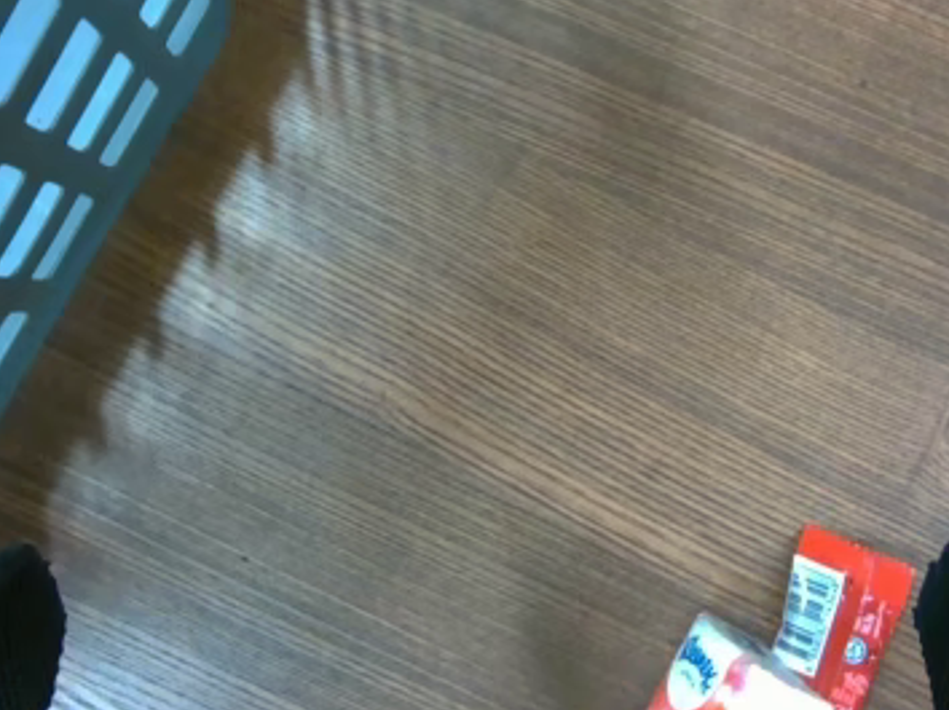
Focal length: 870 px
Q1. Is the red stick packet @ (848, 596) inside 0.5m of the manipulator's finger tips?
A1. yes

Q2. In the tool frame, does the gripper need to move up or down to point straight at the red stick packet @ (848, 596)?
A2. down

